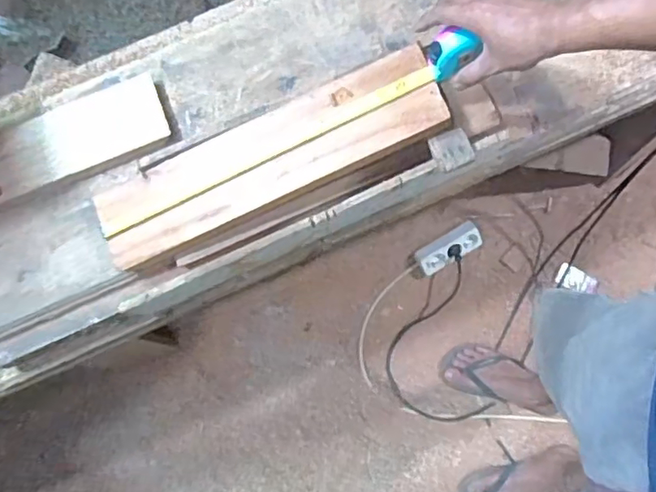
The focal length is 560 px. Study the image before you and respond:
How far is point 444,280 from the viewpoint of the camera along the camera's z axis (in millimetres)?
1344

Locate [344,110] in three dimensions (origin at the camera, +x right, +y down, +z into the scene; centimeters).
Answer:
(2.0, -16.2, 67.1)

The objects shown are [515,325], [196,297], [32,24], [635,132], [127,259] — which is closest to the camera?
[127,259]

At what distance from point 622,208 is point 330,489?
972mm

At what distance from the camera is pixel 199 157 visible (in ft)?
2.347

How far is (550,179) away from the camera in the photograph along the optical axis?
52.64 inches

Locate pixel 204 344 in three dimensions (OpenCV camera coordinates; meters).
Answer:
(-0.297, 0.238, 1.384)

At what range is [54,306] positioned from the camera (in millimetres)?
747

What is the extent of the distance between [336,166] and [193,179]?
0.182m

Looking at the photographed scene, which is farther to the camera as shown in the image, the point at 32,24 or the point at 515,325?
the point at 32,24

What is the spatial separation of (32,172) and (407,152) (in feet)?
1.787

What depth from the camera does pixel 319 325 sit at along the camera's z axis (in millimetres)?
1368

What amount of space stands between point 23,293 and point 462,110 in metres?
0.611

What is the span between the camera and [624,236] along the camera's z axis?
52.46 inches

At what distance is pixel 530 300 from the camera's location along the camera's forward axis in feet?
4.332

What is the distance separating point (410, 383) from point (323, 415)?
218 mm

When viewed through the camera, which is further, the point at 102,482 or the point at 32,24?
the point at 32,24

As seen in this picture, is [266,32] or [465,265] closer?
[266,32]

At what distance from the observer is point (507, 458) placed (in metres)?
1.245

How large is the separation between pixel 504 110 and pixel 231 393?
3.134 feet

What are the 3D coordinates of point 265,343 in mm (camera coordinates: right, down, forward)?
(-149, 235, 1375)

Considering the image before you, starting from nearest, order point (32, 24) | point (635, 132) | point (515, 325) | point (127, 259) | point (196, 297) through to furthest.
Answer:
point (127, 259) → point (196, 297) → point (635, 132) → point (515, 325) → point (32, 24)

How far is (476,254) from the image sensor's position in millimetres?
1356
